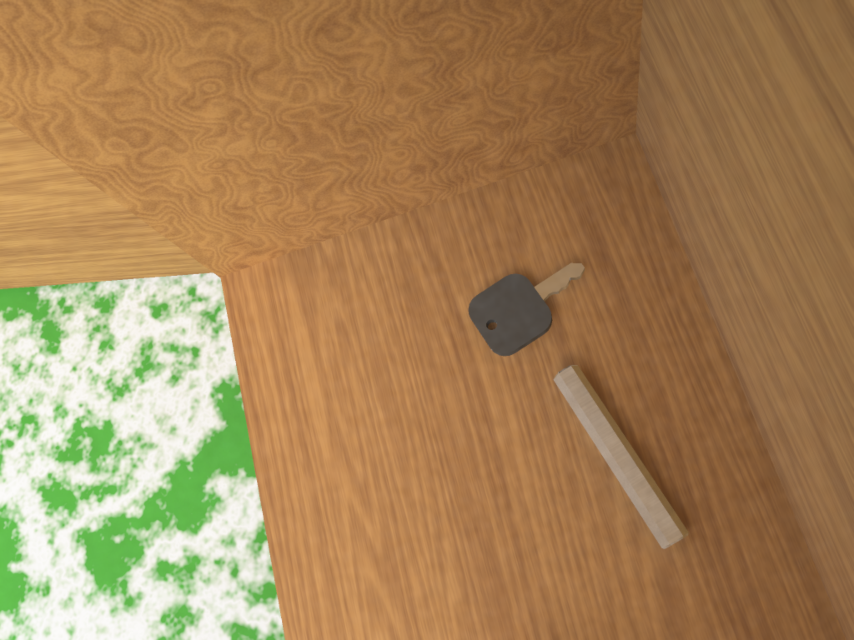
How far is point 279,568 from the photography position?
276mm

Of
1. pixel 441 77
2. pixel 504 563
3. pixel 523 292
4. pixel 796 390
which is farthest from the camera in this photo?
pixel 523 292

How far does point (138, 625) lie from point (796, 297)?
0.843 feet

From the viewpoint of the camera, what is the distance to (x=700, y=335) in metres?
0.267

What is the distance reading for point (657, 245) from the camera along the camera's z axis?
280mm

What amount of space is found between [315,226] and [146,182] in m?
0.070

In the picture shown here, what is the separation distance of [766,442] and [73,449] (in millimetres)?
266

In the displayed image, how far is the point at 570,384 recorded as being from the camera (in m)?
0.264

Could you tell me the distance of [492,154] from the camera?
28.3 cm

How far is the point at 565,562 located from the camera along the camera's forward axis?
0.256 m

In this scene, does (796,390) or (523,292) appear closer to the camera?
(796,390)

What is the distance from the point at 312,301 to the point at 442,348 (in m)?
0.056

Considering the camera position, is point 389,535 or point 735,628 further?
point 389,535

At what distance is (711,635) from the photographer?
240 millimetres

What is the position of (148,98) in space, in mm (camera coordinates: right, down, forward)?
(-75, -60, 211)

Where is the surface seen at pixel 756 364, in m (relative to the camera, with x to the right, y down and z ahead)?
(0.097, 0.013, 0.231)

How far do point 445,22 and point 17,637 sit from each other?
11.02 inches

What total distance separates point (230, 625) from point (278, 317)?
0.116m

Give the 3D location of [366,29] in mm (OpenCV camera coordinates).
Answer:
(-16, -77, 208)

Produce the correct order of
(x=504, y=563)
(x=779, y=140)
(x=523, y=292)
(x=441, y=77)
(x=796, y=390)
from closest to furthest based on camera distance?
(x=779, y=140)
(x=796, y=390)
(x=441, y=77)
(x=504, y=563)
(x=523, y=292)

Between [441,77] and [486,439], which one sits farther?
[486,439]

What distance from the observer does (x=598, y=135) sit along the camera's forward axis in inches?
11.39

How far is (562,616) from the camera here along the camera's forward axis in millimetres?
251
